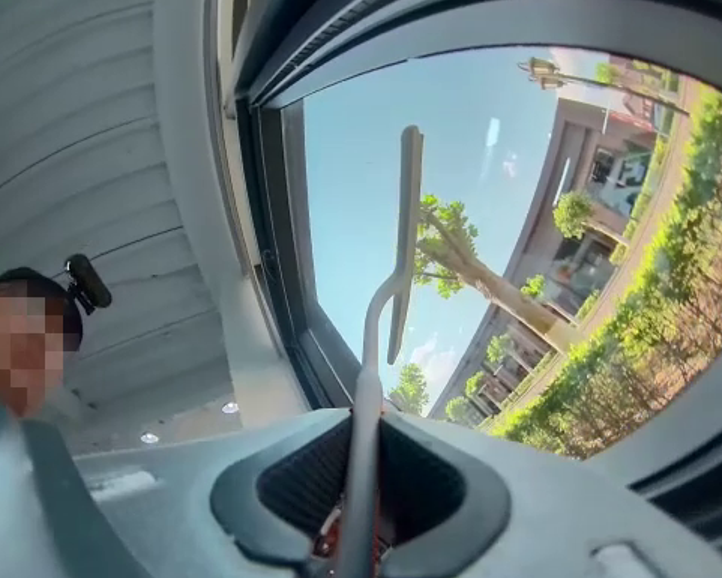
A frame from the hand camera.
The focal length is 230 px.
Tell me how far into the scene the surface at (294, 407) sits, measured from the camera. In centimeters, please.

68.8 cm

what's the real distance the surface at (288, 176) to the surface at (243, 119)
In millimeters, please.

181 mm

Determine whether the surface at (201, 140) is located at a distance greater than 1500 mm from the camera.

no

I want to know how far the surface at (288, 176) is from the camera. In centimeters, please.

55.7 cm

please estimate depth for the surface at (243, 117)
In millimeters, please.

410 mm

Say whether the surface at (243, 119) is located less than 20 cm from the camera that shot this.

no

